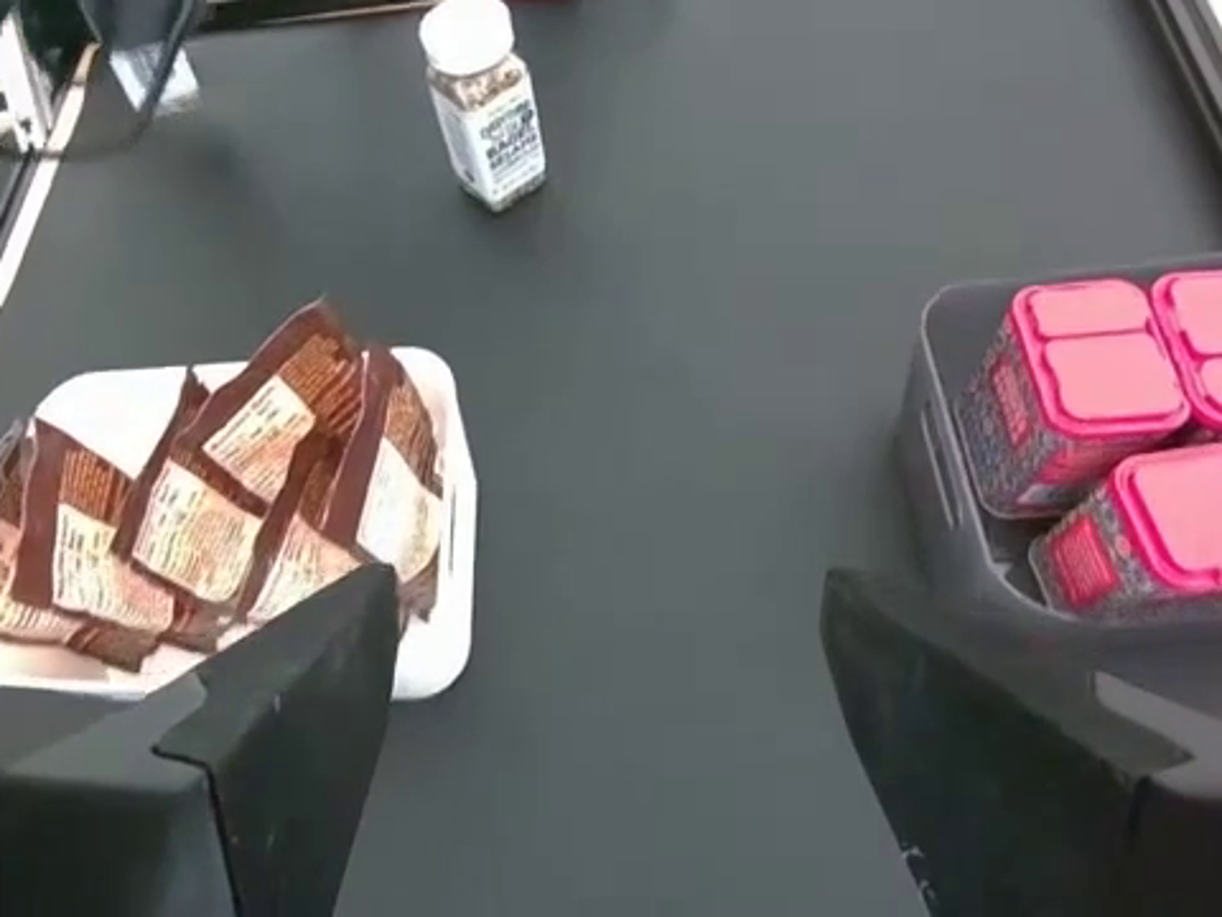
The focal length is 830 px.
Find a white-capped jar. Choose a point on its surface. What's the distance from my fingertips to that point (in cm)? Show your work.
Where the fingertips would meet: pixel (615, 603), depth ≈ 10.9 cm
White-capped jar: pixel (484, 47), depth ≈ 40.4 cm
Ahead = object depth - fingertip depth = 40.4 - 10.9 = 29.5 cm
Right of the fingertips ≈ -3.6 cm
Down from the fingertips ≈ -22.4 cm
Distance = √(ahead² + right² + down²) = √(29.5² + (-3.6)² + (-22.4)²) = 37.2 cm
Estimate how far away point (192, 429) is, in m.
0.299
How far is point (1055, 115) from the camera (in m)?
0.465
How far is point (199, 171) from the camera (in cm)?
54.6
